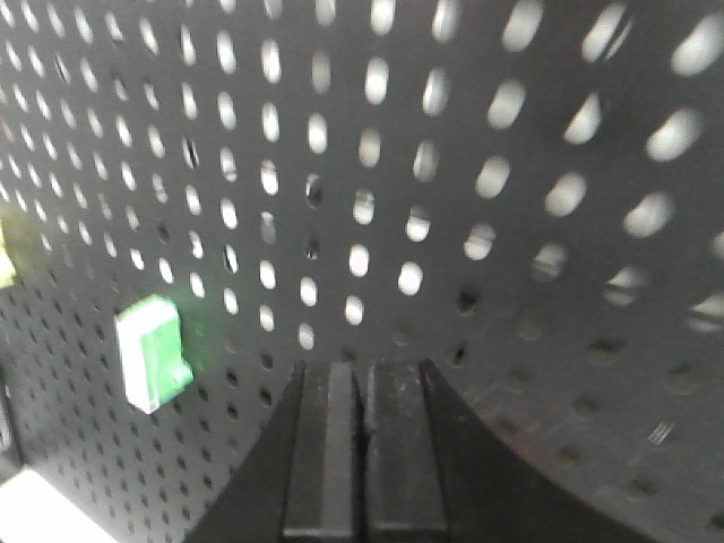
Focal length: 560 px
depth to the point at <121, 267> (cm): 22.8
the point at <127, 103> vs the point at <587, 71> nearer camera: point at <587, 71>
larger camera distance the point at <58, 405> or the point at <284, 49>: point at <58, 405>
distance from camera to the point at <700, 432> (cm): 13.0
